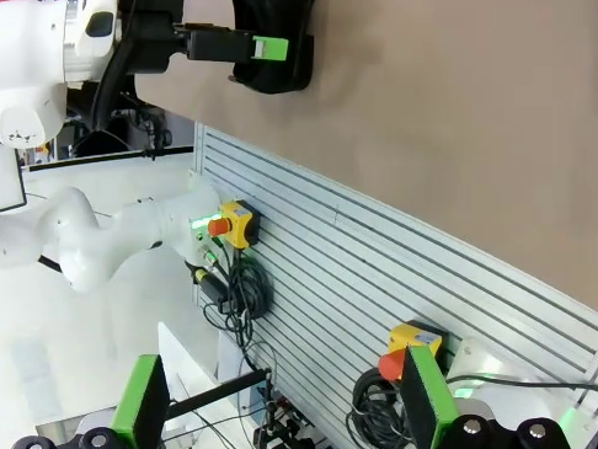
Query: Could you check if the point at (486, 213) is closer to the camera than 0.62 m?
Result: Yes.
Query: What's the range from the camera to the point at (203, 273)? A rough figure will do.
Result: That's 116 cm.
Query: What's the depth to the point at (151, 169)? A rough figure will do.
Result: I'd estimate 128 cm.
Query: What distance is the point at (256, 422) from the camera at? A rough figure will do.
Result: Its depth is about 101 cm.
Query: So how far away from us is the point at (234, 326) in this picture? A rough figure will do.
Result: 107 cm from the camera.
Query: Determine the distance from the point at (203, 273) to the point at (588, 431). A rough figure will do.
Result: That's roughly 96 cm.
